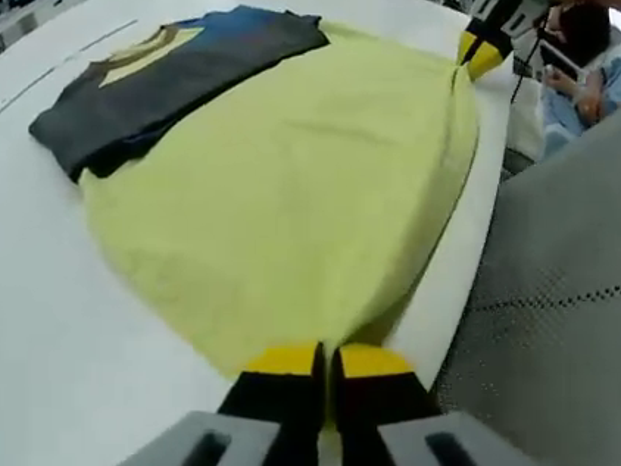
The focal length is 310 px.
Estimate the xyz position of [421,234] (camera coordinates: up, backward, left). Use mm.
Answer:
(-1, -155, -58)

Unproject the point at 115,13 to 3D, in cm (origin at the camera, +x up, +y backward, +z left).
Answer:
(43.0, -41.4, 40.4)

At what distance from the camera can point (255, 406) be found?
7.5cm

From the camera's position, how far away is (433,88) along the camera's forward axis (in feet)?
0.769

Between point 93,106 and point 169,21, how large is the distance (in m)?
0.243

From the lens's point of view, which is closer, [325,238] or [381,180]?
[325,238]

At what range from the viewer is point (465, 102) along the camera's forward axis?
0.756 feet

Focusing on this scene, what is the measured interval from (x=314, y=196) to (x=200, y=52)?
22.5cm

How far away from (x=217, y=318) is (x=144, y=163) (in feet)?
0.400

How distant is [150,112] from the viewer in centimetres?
20.7

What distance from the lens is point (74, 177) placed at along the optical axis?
0.568 feet

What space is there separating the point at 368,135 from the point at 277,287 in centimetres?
11.9

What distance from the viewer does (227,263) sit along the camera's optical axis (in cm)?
14.2

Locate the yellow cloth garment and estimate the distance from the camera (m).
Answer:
(296, 183), 0.172 m

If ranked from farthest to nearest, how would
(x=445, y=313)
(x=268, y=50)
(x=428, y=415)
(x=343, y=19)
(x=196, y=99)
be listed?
1. (x=343, y=19)
2. (x=268, y=50)
3. (x=196, y=99)
4. (x=445, y=313)
5. (x=428, y=415)

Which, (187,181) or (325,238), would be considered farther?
(187,181)

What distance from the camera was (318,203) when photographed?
165mm

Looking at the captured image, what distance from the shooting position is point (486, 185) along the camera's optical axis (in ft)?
0.623
